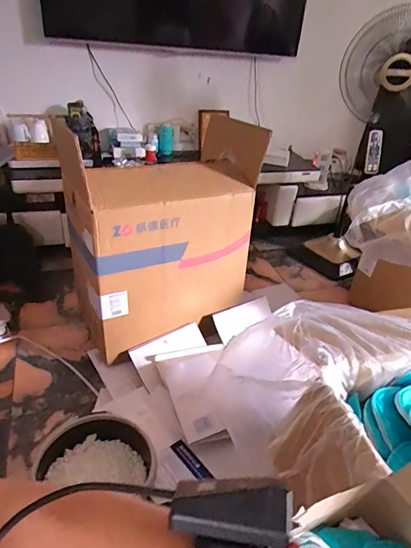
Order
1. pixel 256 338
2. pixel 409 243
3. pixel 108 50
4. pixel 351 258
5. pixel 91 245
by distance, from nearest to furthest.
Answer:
pixel 256 338 < pixel 91 245 < pixel 409 243 < pixel 108 50 < pixel 351 258

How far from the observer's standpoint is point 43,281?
1.747m

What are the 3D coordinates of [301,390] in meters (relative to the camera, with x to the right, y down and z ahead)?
(0.167, 0.204, 0.681)

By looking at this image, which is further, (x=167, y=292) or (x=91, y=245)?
(x=167, y=292)

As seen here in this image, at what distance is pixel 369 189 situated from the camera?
1422 millimetres

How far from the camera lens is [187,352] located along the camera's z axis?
131.3 cm

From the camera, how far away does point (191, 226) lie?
118.6 centimetres

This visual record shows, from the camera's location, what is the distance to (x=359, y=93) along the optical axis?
179.0 cm

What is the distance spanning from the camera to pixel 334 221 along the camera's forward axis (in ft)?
6.893

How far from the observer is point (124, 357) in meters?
1.268

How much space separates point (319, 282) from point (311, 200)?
1.703 feet

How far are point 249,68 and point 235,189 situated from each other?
1.063m

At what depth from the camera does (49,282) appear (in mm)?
1759

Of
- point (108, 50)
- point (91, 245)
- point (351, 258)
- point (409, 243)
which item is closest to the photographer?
point (91, 245)

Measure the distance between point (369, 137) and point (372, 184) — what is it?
38.4cm

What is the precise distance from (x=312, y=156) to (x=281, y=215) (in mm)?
415

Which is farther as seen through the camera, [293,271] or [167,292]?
[293,271]

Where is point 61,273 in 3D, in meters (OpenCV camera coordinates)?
(-0.644, -0.001, 1.748)

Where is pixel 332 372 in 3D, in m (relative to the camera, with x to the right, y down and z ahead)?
(0.223, 0.173, 0.683)

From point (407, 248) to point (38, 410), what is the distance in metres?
1.230

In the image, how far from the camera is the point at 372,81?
5.667 ft

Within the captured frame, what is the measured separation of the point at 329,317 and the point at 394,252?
1.811 feet

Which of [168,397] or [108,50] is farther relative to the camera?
[108,50]
